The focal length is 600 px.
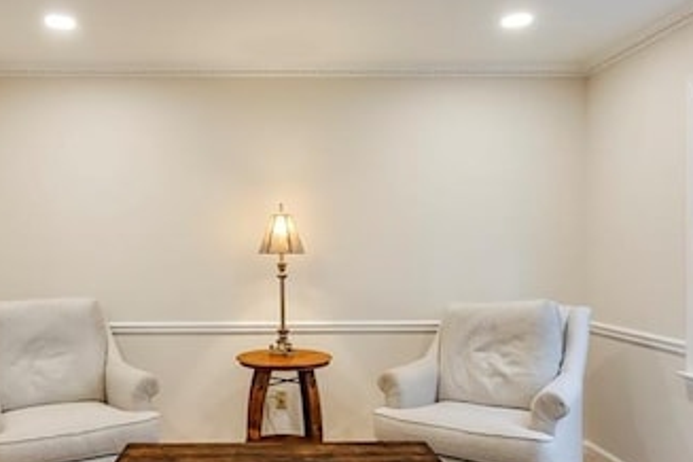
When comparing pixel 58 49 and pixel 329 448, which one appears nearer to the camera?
pixel 329 448

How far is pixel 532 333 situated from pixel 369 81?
5.61ft

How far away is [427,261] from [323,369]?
898 mm

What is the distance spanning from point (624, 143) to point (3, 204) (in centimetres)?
351

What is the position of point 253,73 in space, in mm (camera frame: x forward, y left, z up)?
(3571, 573, 931)

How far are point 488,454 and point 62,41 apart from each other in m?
2.84

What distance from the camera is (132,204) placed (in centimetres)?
343

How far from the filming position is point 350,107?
12.0 feet

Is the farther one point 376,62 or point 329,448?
point 376,62

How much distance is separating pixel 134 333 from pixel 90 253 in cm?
55

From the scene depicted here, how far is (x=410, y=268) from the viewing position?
3669mm

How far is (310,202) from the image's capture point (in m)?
3.60

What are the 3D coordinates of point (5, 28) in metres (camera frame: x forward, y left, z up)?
(2.80, 1.68, 1.00)

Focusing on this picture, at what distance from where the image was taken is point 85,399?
2881 mm

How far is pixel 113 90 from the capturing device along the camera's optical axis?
345 cm

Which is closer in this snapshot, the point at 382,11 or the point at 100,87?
the point at 382,11

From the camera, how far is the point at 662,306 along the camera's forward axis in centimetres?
315

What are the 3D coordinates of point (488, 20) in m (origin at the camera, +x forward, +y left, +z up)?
(3.05, -0.65, 1.00)

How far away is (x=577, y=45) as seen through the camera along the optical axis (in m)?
3.48

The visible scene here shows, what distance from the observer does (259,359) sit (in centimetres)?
312

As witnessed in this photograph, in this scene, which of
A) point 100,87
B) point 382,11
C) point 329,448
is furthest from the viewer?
point 100,87

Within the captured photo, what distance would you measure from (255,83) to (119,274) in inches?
54.8

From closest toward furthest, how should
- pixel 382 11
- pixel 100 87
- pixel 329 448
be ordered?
pixel 329 448 → pixel 382 11 → pixel 100 87
